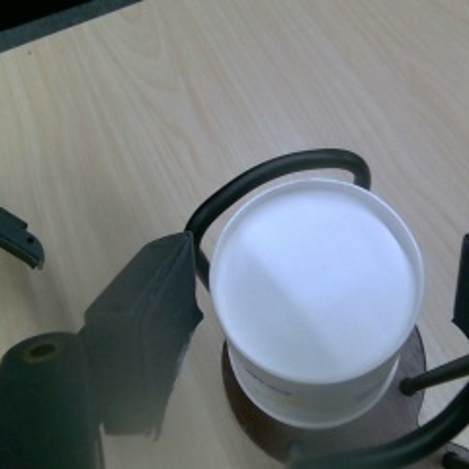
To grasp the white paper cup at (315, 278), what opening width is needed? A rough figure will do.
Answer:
around 5 cm
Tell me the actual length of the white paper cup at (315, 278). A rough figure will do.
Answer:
around 8 cm
